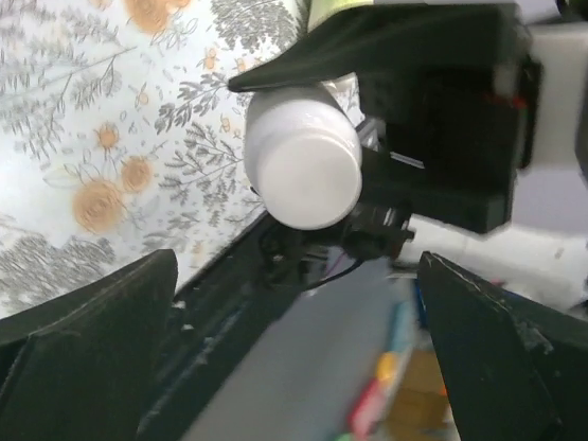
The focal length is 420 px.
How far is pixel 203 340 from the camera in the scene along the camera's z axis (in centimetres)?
42.5

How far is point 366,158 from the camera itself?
231 mm

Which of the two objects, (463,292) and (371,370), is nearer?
(463,292)

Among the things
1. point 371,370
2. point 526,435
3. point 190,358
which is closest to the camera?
point 526,435

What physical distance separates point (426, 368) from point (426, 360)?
1.92 inches

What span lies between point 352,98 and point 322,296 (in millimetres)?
296

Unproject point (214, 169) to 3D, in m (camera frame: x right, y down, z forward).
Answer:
(-0.080, -0.052, 0.420)

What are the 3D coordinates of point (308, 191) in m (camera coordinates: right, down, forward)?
(0.006, -0.011, 0.157)

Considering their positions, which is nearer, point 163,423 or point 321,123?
point 321,123

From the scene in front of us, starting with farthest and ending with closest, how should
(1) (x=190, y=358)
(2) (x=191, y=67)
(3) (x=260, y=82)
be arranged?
(1) (x=190, y=358)
(2) (x=191, y=67)
(3) (x=260, y=82)

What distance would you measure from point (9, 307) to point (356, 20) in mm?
276

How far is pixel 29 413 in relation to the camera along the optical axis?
7.1cm

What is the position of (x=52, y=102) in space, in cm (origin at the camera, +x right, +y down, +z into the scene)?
(-16.7, -8.2, 28.5)

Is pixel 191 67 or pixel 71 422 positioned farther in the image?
pixel 191 67

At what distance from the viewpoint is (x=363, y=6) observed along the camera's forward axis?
20.5 centimetres

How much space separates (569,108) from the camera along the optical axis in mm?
164

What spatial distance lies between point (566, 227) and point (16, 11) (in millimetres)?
709

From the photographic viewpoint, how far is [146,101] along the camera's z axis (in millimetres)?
348

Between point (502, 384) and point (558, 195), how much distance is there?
2.078 ft

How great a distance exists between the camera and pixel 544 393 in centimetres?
7.4

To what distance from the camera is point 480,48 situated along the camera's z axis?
5.93 inches

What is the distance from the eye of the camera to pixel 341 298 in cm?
67.8

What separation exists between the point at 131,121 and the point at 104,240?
98 mm
